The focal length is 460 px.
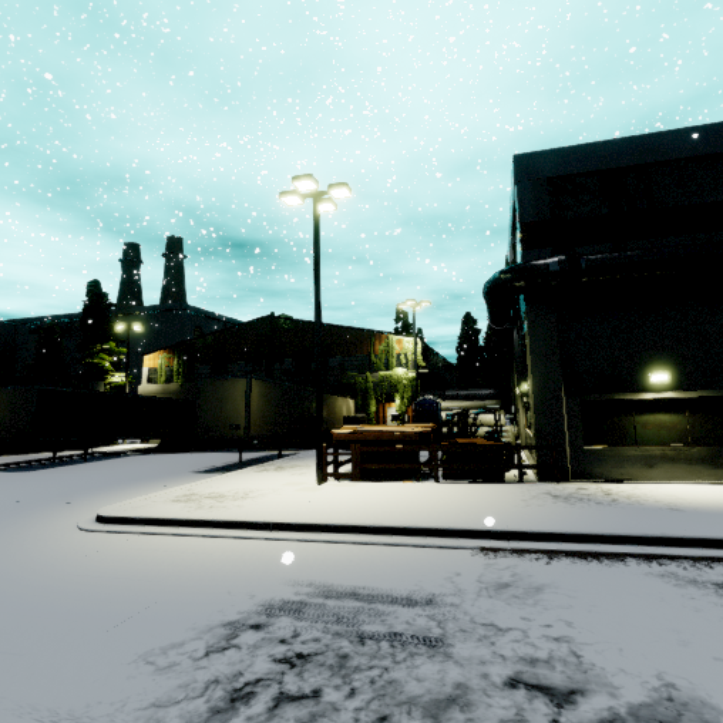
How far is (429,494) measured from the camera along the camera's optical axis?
12.5m

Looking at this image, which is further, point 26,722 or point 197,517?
point 197,517

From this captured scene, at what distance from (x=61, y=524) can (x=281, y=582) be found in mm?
7784

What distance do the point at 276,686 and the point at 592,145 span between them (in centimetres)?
1672

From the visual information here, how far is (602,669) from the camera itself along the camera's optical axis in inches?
182

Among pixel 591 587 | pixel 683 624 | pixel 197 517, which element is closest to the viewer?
pixel 683 624

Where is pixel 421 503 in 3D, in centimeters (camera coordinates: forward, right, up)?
(1146, 154, -353)

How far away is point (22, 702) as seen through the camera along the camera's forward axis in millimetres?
4665

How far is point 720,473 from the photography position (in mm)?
13099

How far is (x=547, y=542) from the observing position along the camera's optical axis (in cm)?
850

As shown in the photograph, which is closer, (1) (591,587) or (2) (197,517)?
(1) (591,587)

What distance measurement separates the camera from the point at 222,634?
580 cm

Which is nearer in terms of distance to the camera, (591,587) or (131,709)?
(131,709)

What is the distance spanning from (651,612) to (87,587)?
8281 mm

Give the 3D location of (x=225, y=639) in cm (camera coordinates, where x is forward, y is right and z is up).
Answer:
(566, -161, -333)

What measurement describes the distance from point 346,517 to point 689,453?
10.7m

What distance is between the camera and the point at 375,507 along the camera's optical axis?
11196 millimetres

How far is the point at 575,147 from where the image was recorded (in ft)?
48.4

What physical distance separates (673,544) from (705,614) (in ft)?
8.43

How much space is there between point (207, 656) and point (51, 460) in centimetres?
2793

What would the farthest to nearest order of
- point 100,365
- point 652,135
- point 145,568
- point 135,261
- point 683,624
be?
point 135,261, point 100,365, point 652,135, point 145,568, point 683,624

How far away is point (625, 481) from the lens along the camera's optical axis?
1364 cm

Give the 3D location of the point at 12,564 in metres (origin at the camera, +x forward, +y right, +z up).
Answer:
(8.96, -6.51, -3.79)
